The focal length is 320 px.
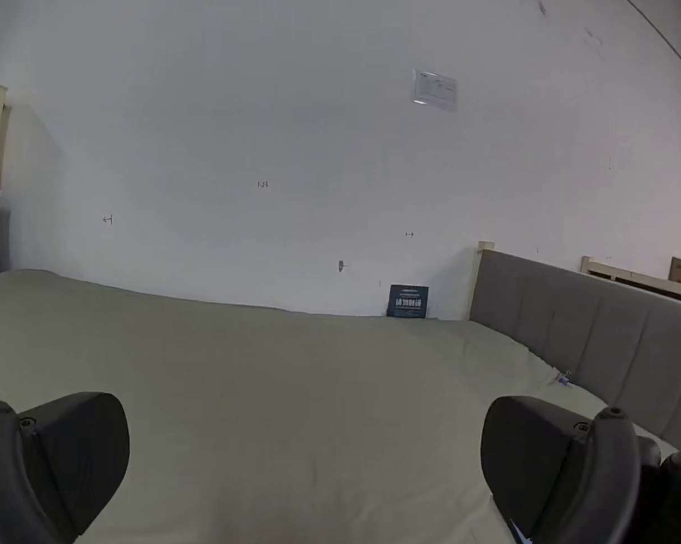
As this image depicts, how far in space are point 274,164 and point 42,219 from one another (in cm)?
110.8

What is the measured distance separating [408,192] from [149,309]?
3.535 feet

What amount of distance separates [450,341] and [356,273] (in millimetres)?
466

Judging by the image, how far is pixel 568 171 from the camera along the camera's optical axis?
140.2 centimetres

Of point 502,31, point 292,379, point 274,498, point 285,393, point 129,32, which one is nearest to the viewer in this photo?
point 274,498

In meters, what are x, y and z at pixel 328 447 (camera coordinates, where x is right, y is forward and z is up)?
(-0.015, 0.498, -0.303)

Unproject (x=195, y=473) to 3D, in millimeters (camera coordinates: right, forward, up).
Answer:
(-202, 374, -301)

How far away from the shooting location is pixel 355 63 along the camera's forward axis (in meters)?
1.106

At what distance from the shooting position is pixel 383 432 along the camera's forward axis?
1.821ft

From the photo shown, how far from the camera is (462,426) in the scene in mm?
578

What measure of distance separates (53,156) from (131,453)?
134.4cm

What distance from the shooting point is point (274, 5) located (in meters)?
0.983

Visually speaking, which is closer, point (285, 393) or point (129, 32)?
point (285, 393)

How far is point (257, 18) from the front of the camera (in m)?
0.986

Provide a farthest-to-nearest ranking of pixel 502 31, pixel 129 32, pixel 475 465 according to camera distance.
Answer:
pixel 502 31, pixel 129 32, pixel 475 465

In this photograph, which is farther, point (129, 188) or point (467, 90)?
point (467, 90)

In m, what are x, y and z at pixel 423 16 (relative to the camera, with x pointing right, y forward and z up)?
(0.415, 1.103, 1.147)

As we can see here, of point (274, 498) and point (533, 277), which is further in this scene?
point (533, 277)

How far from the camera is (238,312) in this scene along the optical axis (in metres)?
1.102

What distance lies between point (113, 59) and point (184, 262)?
0.956 meters

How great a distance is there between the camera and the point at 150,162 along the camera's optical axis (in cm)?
104.1

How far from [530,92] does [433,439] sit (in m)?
1.629

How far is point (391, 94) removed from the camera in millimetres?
1161
